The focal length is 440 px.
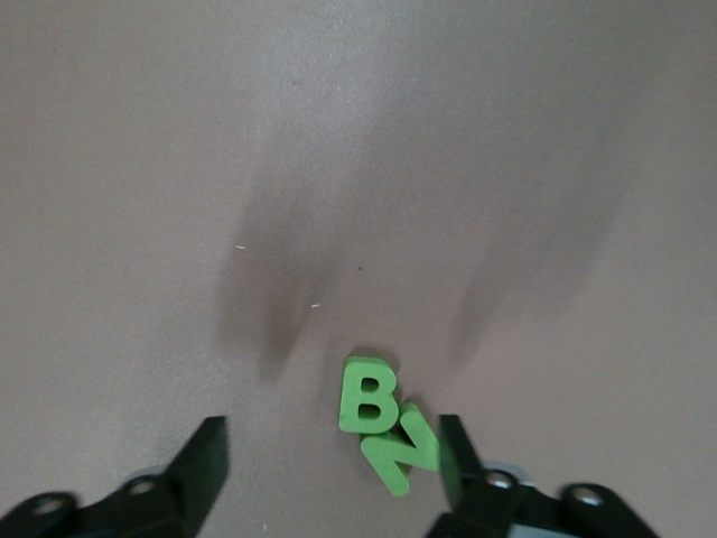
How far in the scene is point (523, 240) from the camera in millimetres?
186

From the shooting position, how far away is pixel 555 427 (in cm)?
20.0

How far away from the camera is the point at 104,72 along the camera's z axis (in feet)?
0.541

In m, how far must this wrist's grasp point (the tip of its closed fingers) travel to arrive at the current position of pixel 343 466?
0.044

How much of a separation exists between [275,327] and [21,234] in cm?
10.7

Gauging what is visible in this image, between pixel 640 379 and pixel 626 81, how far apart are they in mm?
132

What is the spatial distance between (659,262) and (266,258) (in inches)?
6.79

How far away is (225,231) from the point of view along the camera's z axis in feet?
0.580

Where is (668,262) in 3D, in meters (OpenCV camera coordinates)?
(0.137, -0.004, 0.191)

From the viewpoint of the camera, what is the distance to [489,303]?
7.43 inches

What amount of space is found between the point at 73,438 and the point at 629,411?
0.822 feet

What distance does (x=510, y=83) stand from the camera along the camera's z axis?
0.576ft

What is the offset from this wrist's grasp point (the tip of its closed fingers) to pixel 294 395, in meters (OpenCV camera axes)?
(-0.018, -0.005, 0.026)

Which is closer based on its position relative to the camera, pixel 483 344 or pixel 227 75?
pixel 227 75

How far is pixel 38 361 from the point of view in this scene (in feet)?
0.589

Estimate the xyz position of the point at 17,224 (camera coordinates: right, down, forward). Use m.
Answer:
(-0.137, -0.018, 0.171)

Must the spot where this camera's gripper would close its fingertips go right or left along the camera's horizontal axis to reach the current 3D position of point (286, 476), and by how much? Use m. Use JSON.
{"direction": "left", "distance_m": 0.023}

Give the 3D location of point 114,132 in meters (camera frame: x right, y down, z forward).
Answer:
(-0.096, -0.054, 0.168)

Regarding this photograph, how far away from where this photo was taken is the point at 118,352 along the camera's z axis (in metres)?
0.181

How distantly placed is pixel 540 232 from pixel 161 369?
17.2 cm

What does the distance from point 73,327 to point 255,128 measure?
0.368 feet

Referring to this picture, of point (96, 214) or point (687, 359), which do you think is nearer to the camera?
point (96, 214)

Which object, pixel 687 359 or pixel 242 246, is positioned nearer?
pixel 242 246

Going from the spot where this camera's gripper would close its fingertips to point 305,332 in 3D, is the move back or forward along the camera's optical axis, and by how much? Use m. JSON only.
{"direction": "forward", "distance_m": 0.022}

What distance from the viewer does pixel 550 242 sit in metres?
0.186
